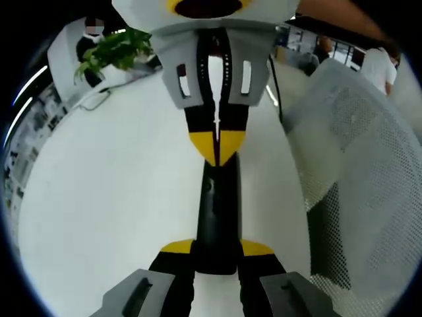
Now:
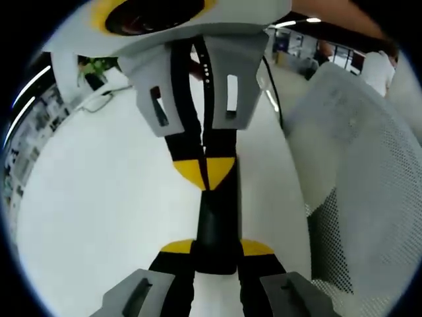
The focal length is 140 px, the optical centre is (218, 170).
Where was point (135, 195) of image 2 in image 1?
[133, 195]
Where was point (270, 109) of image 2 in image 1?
[270, 103]
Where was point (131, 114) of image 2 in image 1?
[129, 111]
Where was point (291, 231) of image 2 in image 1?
[292, 230]
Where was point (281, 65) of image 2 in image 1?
[281, 60]
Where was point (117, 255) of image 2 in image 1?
[117, 256]
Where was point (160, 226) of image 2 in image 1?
[159, 226]
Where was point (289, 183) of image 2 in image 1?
[289, 181]
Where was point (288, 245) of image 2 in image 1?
[288, 244]
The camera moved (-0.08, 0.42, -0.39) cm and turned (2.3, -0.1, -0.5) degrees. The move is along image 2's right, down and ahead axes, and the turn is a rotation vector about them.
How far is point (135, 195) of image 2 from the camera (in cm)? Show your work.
Same point in image 1: (133, 195)
Lens distortion: too large to triangulate
Depth ≈ 15.3 cm
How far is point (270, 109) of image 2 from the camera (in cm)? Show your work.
Same point in image 1: (270, 103)
Lens distortion: too large to triangulate
Depth ≈ 26.0 cm
